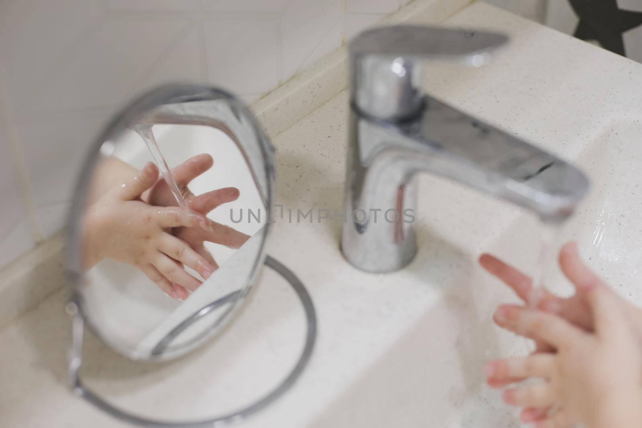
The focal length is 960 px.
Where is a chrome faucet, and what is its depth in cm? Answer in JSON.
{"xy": [430, 145], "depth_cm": 51.2}
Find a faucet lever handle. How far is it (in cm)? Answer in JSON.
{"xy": [402, 66], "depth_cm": 50.4}
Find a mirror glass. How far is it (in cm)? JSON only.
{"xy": [169, 220], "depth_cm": 57.3}
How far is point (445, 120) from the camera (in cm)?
52.9
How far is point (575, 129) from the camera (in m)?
0.68
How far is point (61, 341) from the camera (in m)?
0.56
